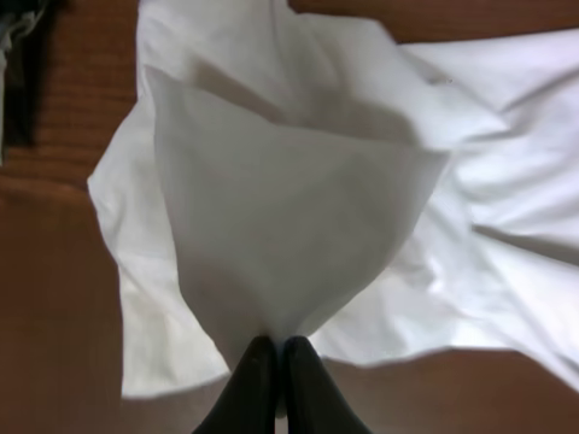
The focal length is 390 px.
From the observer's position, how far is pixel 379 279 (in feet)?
0.731

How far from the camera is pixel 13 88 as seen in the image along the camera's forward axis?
0.218 m

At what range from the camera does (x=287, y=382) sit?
8.3cm

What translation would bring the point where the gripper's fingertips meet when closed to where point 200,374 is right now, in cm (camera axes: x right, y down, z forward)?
(-4.7, 5.4, 12.1)

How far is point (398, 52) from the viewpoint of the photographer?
23.1 centimetres

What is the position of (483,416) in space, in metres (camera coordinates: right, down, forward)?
(0.108, 0.112, 0.219)

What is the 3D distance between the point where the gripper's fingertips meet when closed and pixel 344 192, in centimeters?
13.4

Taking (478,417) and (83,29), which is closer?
(478,417)

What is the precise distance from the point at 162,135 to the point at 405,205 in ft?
0.456

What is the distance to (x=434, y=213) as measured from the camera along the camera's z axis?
0.227m

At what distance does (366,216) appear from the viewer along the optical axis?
215mm

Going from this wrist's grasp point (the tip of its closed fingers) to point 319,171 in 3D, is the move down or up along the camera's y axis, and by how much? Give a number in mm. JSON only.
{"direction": "up", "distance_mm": 59}

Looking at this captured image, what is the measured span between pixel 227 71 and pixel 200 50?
2.0 centimetres

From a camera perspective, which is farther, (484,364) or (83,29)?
(83,29)

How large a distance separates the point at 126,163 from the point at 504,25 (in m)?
0.249

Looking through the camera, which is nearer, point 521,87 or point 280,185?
point 280,185

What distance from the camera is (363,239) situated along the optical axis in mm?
212

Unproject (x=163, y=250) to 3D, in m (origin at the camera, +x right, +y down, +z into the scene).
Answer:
(-0.069, 0.018, 0.214)

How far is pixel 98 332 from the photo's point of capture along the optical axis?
220 mm

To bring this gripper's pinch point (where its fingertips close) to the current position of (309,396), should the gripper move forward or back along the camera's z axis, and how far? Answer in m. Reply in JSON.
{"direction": "back", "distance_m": 0.028}

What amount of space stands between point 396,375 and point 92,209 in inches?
7.90

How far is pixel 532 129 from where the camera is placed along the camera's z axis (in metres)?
0.240

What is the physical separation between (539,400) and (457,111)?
6.69 inches

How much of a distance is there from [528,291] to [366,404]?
0.370 ft

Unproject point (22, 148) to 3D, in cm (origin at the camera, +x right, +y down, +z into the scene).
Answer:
(-16.3, -4.1, 23.3)
